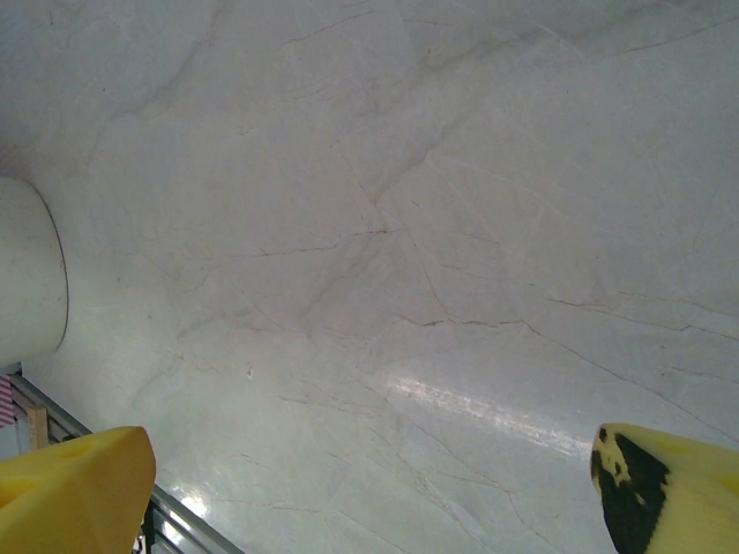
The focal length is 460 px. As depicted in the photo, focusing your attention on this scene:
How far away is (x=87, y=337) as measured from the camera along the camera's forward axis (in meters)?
0.496

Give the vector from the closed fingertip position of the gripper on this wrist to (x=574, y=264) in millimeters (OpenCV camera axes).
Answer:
(85, -41, 94)

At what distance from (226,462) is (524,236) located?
0.978 ft

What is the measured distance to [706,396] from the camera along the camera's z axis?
16.6 centimetres

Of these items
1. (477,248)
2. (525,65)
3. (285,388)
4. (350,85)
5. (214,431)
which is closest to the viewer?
(525,65)

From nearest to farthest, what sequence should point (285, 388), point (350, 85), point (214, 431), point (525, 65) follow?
1. point (525, 65)
2. point (350, 85)
3. point (285, 388)
4. point (214, 431)

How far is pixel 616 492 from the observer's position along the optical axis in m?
0.085

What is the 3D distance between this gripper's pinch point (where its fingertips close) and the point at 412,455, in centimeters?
17.2

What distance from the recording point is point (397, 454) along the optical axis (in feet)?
0.844

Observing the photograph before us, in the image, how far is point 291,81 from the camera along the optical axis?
0.865ft

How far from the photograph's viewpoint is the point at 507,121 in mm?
194

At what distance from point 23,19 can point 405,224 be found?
1.669ft

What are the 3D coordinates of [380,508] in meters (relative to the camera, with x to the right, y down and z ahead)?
(0.010, 0.138, 0.272)

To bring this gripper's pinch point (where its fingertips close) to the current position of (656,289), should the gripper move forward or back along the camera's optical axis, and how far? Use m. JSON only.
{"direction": "forward", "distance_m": 0.078}

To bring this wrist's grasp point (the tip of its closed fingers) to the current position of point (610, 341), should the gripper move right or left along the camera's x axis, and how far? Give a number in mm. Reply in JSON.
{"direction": "right", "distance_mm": 98}

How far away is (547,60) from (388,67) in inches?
3.05

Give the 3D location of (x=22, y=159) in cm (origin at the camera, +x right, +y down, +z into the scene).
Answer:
(-40.6, -14.1, 53.4)

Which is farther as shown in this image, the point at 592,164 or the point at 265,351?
the point at 265,351

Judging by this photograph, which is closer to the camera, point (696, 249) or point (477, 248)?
point (696, 249)

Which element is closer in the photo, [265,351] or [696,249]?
[696,249]

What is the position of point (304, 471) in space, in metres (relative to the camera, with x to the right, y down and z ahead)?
(-0.041, 0.132, 0.309)

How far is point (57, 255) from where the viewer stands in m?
0.493

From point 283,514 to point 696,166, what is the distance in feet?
1.067

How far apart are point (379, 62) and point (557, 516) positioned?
23.3 centimetres

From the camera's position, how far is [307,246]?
27.5 centimetres

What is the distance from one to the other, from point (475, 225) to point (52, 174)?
0.485m

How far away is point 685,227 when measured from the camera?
162 mm
